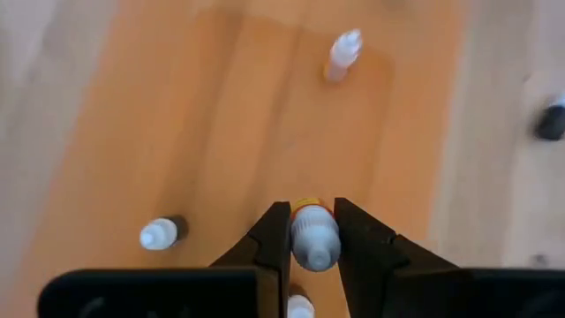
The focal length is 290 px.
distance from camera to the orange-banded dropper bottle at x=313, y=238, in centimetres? 7.9 centimetres
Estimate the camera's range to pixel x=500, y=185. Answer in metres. 0.219 metres
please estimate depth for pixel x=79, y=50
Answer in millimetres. 208 millimetres
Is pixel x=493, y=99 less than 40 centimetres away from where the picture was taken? Yes
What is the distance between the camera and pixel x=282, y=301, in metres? 0.063 metres
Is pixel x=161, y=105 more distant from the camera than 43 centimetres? No
